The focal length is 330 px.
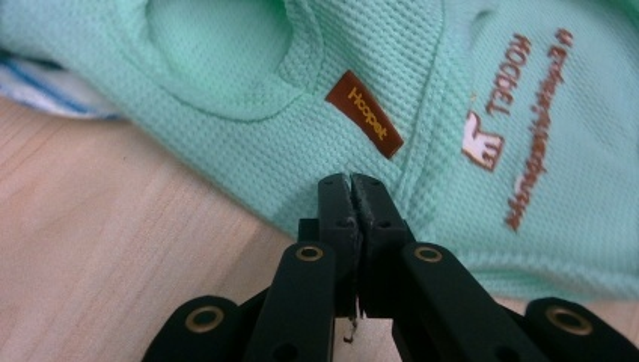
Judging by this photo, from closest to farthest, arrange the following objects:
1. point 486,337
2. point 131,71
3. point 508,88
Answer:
point 486,337
point 131,71
point 508,88

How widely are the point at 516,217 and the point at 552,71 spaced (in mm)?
59

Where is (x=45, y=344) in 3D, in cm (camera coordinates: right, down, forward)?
(-8.0, 4.8, 9.5)

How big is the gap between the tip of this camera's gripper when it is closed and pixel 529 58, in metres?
0.087

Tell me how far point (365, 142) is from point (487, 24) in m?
0.070

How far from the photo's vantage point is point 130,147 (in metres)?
0.113

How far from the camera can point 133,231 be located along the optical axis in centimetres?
10.6

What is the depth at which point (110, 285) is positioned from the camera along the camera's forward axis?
0.101 m

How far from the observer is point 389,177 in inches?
3.82

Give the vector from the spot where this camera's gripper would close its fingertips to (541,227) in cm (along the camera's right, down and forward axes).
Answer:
(6.9, 0.9, 0.1)

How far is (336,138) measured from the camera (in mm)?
97

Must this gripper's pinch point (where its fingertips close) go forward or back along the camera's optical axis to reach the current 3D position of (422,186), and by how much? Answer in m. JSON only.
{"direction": "back", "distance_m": 0.018}

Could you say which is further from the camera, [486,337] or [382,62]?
[382,62]

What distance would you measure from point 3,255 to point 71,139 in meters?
0.041

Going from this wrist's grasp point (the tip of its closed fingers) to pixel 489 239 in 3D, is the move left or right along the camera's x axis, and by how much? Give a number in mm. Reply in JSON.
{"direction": "right", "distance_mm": 41}

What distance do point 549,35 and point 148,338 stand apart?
0.585 ft

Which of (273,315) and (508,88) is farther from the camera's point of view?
(508,88)

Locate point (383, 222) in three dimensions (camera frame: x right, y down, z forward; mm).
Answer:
(15, 10, 76)

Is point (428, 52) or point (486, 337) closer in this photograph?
point (486, 337)

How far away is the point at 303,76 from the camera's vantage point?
0.101 m

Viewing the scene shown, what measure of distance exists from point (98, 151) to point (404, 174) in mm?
102

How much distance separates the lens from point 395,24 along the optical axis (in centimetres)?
9.4

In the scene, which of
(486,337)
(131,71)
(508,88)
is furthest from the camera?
(508,88)

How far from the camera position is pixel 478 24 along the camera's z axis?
11.7cm

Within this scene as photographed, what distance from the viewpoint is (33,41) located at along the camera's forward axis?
0.280ft

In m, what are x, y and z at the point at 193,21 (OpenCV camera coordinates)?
(-0.039, -0.049, 0.100)
